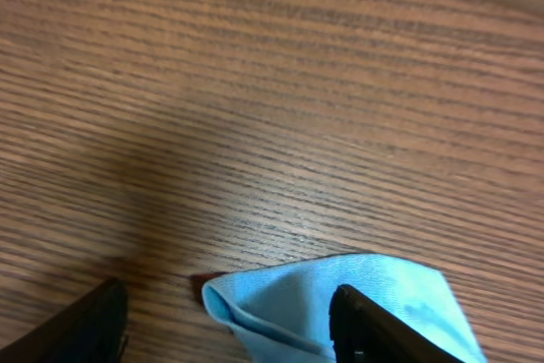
Input: Where does the smooth cloth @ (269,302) sit relative to the end effector, in its frame, along all three axes, in cm?
Output: right 1.4, then down 1.3, then forward 1.1
